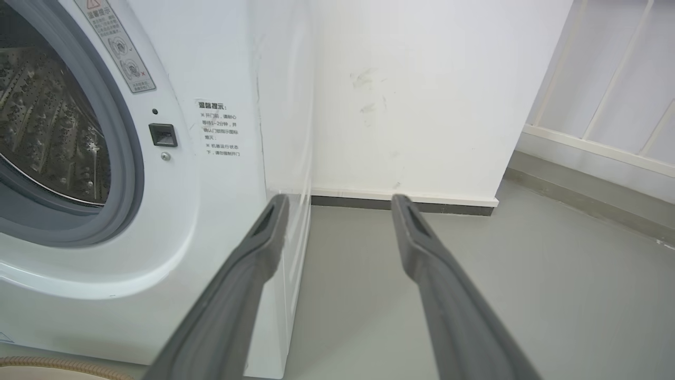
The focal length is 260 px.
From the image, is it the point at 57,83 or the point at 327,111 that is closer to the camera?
the point at 57,83

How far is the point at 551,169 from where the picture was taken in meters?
1.257

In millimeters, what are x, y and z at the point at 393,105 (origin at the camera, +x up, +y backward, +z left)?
(255, -818, -179)

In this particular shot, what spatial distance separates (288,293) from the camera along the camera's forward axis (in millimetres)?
475

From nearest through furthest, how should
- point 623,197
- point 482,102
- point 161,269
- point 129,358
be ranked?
1. point 161,269
2. point 129,358
3. point 482,102
4. point 623,197

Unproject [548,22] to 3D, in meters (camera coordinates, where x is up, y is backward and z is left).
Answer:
(0.452, -0.689, -0.582)

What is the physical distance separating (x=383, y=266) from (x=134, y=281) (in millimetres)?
594

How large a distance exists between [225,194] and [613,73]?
1577 millimetres

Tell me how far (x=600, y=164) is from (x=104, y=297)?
1.802m

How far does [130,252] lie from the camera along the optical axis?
345 mm

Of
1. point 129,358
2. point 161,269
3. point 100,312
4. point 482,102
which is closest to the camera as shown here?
point 161,269

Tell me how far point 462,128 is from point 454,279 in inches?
34.57

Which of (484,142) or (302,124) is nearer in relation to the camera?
(302,124)

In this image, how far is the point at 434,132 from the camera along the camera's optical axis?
0.851 m

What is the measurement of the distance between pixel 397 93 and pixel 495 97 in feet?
0.985

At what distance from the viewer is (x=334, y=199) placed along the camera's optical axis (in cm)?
100.4

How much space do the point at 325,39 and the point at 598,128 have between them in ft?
4.271

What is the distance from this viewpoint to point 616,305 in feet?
2.155

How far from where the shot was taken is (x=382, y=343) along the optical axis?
0.572 metres

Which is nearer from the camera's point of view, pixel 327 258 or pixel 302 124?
pixel 302 124

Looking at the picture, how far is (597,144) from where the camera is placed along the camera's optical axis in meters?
1.158

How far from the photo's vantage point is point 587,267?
77.8 cm

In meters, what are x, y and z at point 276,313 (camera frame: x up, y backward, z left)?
(-0.184, -0.378, 0.088)
